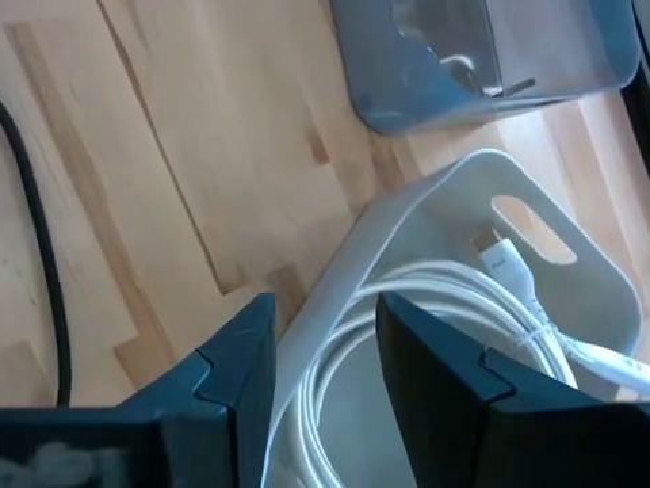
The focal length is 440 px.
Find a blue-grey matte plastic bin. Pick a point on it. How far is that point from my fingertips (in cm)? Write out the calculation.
Where the fingertips would meet: at (338, 318), depth ~ 10.9 cm
Blue-grey matte plastic bin: at (484, 54), depth ~ 30.1 cm
Forward = object depth - fingertip depth = 30.1 - 10.9 = 19.2 cm
Right of the fingertips ~ 11.9 cm
Down from the fingertips ~ -14.7 cm
Distance = sqrt(forward**2 + right**2 + down**2) = sqrt(19.2**2 + 11.9**2 + (-14.7)**2) = 27.0 cm
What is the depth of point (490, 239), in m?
0.229
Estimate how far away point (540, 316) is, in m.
0.207
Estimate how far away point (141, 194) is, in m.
0.217
